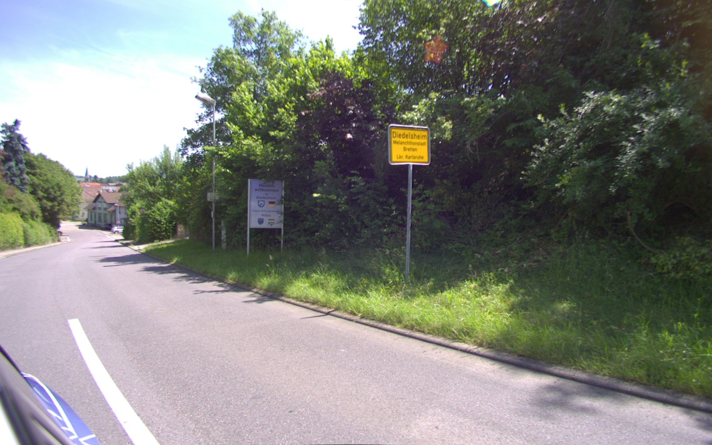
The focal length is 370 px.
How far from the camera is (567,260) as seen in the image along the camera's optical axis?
5.90m

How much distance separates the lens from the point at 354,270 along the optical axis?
823 cm

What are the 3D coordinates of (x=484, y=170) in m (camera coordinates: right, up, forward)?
(3.48, 1.27, 9.61)

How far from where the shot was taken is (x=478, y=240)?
25.6ft

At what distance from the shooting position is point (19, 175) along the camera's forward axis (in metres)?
48.6

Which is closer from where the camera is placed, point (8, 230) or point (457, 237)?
point (457, 237)

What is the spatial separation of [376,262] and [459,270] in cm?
193

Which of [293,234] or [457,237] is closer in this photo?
[457,237]

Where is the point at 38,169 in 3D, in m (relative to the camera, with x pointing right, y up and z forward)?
(-50.87, 8.24, 60.40)

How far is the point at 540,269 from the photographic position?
6127 mm

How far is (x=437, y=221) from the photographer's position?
7.80 metres

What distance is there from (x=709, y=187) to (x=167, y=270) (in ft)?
44.5

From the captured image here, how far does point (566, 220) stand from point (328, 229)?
5747 millimetres

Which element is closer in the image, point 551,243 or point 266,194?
point 551,243

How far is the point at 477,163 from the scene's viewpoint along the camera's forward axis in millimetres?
9365

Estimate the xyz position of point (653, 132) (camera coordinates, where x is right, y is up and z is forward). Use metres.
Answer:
(4.17, 1.19, 5.09)

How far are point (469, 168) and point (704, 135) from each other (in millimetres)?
4831

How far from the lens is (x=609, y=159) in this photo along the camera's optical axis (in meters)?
5.68

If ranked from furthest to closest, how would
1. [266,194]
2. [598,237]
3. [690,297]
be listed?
1. [266,194]
2. [598,237]
3. [690,297]

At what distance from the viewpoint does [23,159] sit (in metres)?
49.5

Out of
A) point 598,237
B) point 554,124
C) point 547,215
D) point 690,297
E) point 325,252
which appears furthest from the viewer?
point 325,252

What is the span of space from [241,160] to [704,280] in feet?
38.5

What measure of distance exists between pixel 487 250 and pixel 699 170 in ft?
10.9
